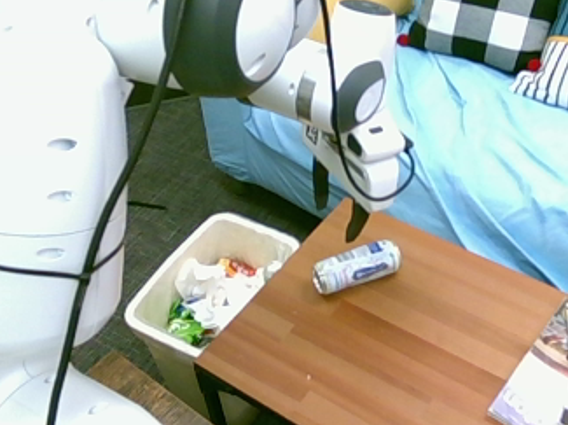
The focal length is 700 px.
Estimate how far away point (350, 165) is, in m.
0.954
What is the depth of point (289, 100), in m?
0.811
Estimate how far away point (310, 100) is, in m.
0.797
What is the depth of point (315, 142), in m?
1.023
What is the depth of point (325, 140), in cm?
99.5
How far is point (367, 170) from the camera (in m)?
0.904
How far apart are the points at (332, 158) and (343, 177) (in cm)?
3.4
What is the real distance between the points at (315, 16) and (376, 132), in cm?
31.2
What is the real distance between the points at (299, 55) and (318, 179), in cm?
28.7
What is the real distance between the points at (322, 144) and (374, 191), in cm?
13.5
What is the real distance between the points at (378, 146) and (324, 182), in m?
0.187
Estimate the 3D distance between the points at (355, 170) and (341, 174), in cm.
4.0
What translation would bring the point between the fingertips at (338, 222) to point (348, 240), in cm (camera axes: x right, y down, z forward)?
1.5, 2.7, -3.8
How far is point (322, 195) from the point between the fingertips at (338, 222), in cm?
5.0
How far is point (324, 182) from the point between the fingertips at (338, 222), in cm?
6.5
